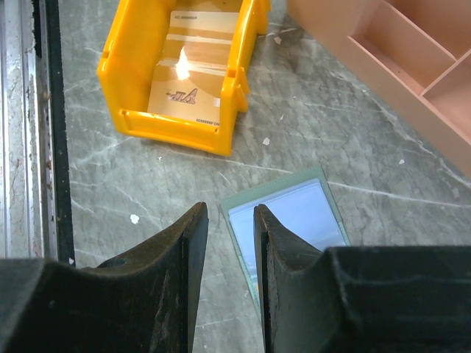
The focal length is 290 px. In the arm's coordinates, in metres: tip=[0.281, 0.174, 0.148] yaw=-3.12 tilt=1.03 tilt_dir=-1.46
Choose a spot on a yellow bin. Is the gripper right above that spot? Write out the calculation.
Yellow bin: pixel (131, 54)
Where the gripper would land: (258, 211)
Error right in the image ~ -0.112 m
Error up in the image ~ 0.143 m
Image right, in the arm's axes = (cos(yaw), sin(yaw)) = (cos(-3.12), sin(-3.12)) = (-1.000, -0.022)
Image up, in the arm's axes = (-sin(yaw), cos(yaw)) = (0.022, -1.000)
Move = error right * image right + error up * image up = -0.112 * (-1.000, -0.022) + 0.143 * (0.022, -1.000) = (0.115, -0.141) m
Target = tip + move = (0.281, 0.174) + (0.115, -0.141) = (0.396, 0.033) m
Length of the move = sqrt(0.115**2 + (-0.141)**2) = 0.182 m
Lined up (within 0.02 m)? 0.182 >= 0.02, so no
